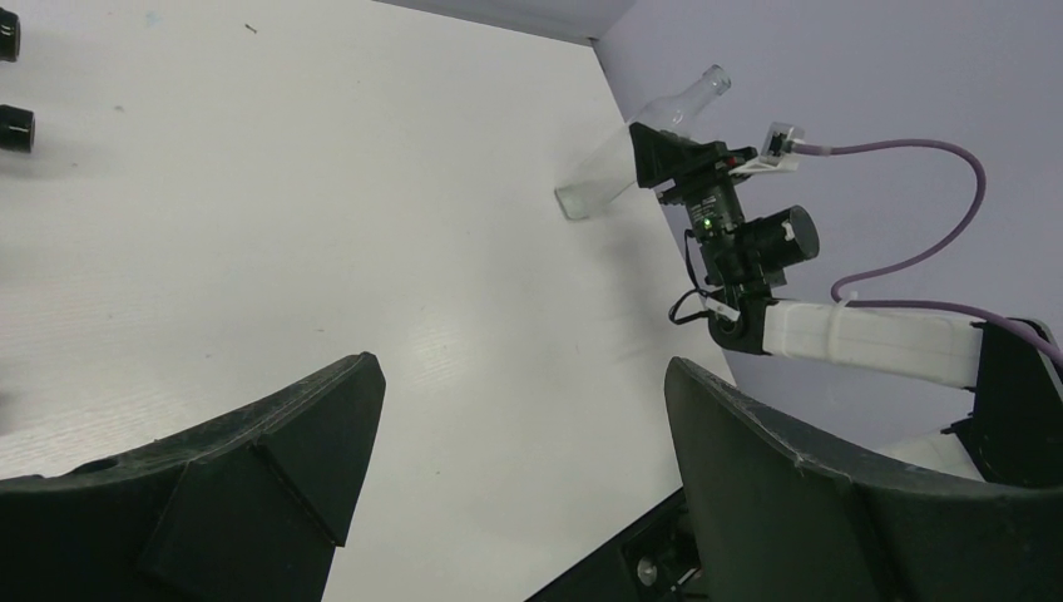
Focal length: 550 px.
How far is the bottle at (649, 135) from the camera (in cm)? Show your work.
Real size ≈ 26.6 cm
Endpoints: (562, 209), (725, 72)
Apparent size = √((725 − 562)² + (209 − 72)²) = 213 px
Distance from the camera = focal length × real size / apparent size = 550 × 26.6 / 213 = 68.7 cm
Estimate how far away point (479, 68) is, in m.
0.744
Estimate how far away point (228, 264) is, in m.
0.460
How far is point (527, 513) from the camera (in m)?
0.551
